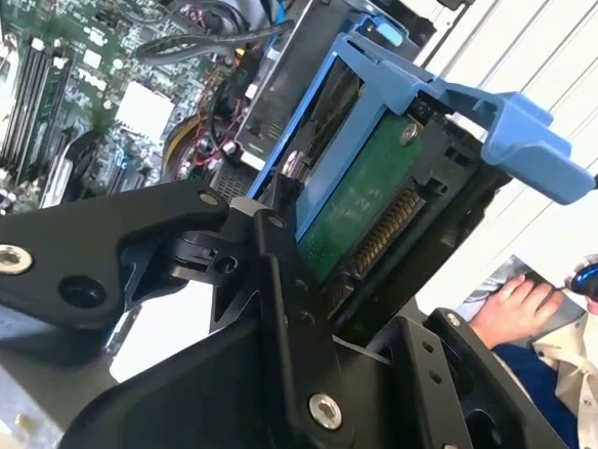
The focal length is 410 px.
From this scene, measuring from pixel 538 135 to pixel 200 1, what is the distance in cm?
33.8

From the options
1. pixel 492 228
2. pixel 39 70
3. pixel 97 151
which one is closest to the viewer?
pixel 39 70

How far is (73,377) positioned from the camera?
0.064 meters

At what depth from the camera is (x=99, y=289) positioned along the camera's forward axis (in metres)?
0.069

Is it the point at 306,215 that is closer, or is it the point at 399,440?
the point at 399,440

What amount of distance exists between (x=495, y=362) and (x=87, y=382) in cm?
9.7

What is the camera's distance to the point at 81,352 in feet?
0.212

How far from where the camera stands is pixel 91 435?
5.2 centimetres

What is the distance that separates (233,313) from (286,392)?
1.64 inches

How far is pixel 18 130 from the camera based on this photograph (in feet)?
1.304

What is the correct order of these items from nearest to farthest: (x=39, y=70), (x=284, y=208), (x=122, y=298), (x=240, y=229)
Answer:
1. (x=122, y=298)
2. (x=240, y=229)
3. (x=284, y=208)
4. (x=39, y=70)

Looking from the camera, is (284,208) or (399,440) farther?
(284,208)

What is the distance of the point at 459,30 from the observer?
1.211 ft

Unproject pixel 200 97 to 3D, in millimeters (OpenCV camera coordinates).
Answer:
(-95, -121, 388)

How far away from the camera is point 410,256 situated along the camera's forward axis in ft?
0.318

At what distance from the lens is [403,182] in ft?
0.321

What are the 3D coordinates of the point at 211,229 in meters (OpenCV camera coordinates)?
(-0.023, 0.001, 0.109)

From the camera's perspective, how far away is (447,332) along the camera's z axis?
116 millimetres

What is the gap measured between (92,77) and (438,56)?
32.7 cm

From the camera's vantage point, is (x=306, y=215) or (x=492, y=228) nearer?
(x=306, y=215)

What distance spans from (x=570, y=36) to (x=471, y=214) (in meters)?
0.386

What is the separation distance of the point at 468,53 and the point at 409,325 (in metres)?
0.357

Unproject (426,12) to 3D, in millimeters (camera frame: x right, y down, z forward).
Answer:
(69, -114, 219)
